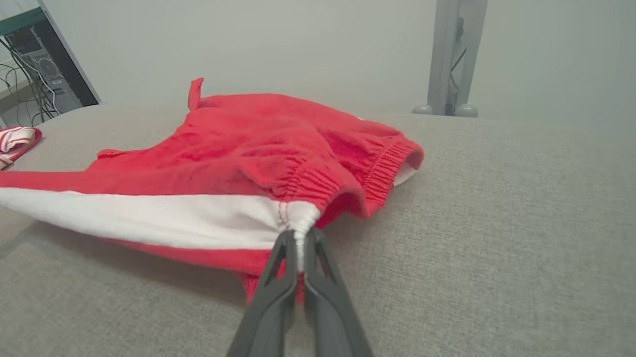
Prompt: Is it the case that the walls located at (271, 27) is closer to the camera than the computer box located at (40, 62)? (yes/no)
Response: Yes.

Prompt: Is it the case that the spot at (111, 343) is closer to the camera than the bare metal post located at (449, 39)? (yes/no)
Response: Yes.

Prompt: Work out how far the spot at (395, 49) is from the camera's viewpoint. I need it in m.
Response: 0.583 m.

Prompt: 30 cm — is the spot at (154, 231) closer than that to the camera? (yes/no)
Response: Yes.

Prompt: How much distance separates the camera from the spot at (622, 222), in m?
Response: 0.184 m.

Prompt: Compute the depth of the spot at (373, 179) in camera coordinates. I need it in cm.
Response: 19.3 cm.

